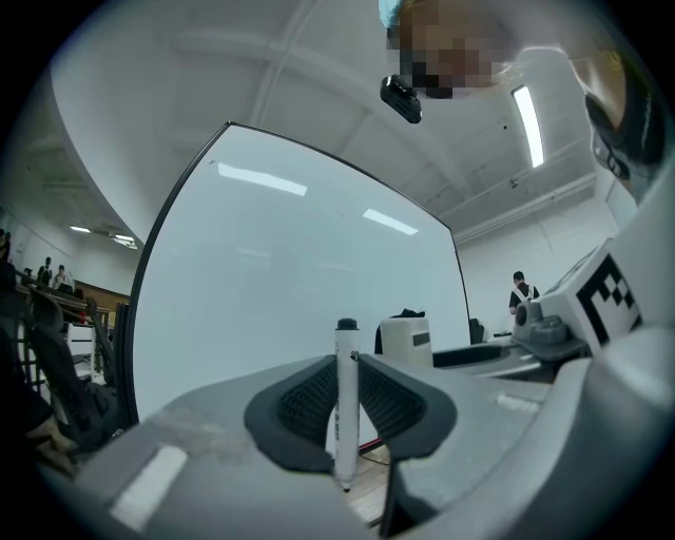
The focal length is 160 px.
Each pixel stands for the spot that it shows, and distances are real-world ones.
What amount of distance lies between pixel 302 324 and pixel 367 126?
153.8cm

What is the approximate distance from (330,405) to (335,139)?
156.1 cm

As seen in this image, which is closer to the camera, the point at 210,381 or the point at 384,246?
the point at 210,381

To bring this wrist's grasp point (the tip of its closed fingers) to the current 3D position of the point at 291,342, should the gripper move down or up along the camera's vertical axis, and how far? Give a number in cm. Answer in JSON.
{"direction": "down", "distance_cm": 8.4}

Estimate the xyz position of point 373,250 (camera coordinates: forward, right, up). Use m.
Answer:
(0.437, 0.097, 0.059)

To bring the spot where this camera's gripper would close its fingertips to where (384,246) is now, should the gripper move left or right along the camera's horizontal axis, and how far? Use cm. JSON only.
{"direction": "right", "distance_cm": 12.7}

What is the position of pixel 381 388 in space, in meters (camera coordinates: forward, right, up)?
(0.074, 0.023, -0.064)

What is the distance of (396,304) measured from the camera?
43.3 cm

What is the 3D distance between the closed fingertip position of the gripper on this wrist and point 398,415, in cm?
5.8

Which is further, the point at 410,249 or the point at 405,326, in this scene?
the point at 410,249

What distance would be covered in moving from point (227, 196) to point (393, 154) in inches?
60.83

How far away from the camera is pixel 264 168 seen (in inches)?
13.20

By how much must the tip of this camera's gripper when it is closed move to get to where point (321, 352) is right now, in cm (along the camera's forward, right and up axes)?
(19.9, -4.5, -11.6)

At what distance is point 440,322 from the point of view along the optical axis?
529 mm

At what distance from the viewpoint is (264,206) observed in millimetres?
318

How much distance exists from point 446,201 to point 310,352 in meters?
2.348

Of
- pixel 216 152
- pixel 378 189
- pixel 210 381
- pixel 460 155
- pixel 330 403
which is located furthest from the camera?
pixel 460 155

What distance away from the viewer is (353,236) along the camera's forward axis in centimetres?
41.4

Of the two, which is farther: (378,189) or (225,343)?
(378,189)

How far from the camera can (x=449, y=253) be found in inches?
26.87

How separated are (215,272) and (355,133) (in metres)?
1.454

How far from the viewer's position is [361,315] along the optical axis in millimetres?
371

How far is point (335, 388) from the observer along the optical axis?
98 mm

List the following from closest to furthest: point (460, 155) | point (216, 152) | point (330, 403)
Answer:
1. point (330, 403)
2. point (216, 152)
3. point (460, 155)

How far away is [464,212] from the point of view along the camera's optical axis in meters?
1.877

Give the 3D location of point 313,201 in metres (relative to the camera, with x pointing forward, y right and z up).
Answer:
(0.380, -0.064, 0.176)

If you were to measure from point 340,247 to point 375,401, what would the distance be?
0.338m
